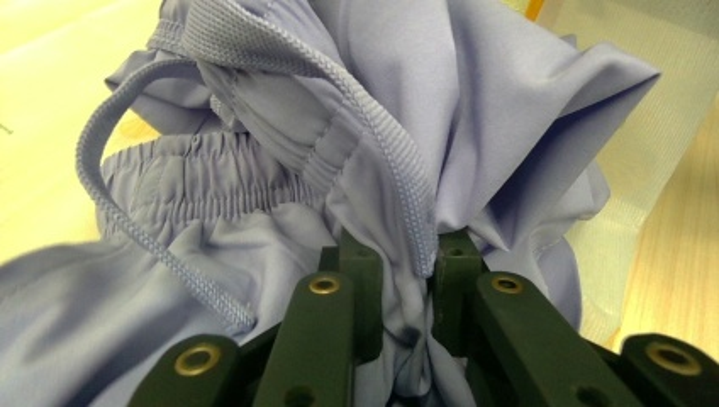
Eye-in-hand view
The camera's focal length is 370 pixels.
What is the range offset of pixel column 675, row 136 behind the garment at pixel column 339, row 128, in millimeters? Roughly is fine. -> 93
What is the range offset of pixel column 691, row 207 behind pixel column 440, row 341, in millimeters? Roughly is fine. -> 112
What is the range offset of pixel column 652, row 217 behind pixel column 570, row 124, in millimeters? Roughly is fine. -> 99
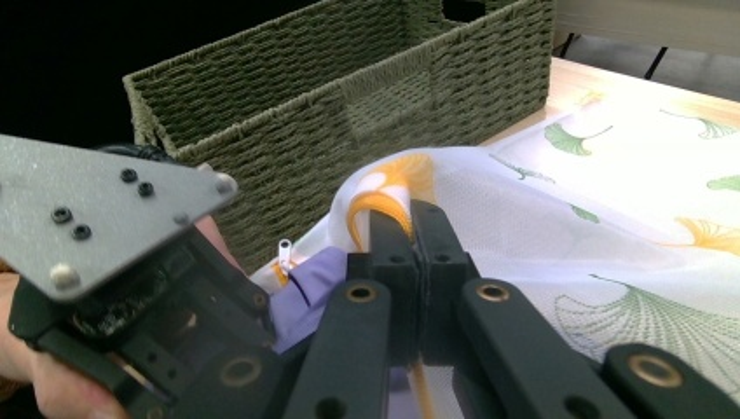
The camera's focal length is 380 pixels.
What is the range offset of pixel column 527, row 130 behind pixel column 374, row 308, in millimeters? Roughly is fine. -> 321
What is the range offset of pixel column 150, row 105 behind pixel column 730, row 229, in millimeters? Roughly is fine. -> 193
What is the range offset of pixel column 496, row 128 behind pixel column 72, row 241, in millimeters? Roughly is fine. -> 286
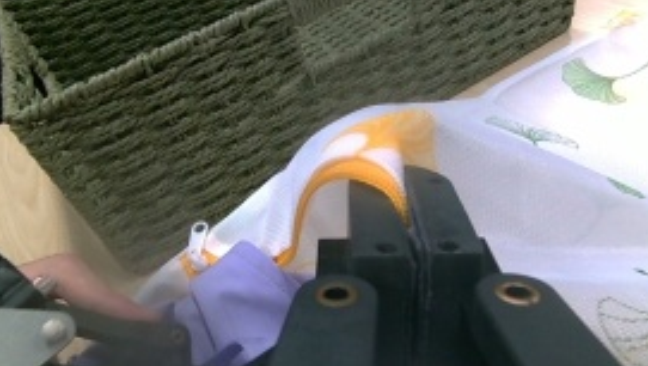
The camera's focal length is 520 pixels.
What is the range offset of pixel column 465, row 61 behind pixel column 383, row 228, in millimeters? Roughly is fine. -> 280
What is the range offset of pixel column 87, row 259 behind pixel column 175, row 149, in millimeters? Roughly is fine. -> 53
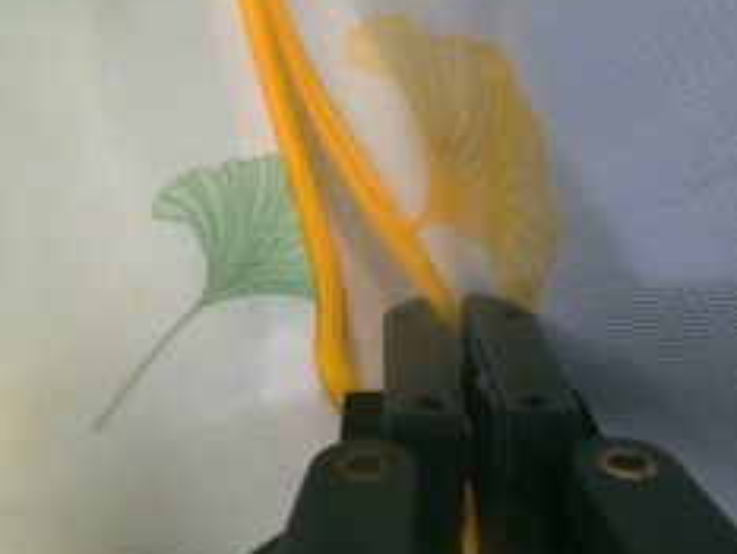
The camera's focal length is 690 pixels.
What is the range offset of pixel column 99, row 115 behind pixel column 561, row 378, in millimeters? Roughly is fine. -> 86
